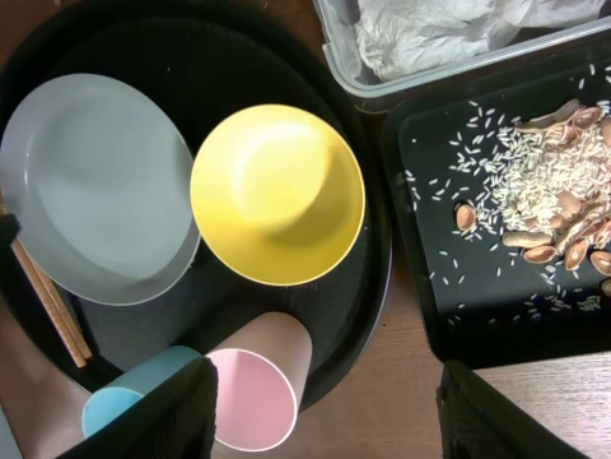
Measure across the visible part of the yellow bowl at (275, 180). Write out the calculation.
True size ≈ 12.8 cm
Edges: (278, 106), (278, 284)
Apparent size = 284 − 106 = 178 px
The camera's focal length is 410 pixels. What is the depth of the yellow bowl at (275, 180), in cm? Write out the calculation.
Distance = focal length × true size / apparent size = 410 × 12.8 / 178 = 29.5 cm
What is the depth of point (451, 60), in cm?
25.2
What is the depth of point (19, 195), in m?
0.36
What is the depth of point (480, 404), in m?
0.07
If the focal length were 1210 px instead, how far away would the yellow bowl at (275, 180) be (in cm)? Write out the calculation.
Distance = focal length × true size / apparent size = 1210 × 12.8 / 178 = 87.0 cm
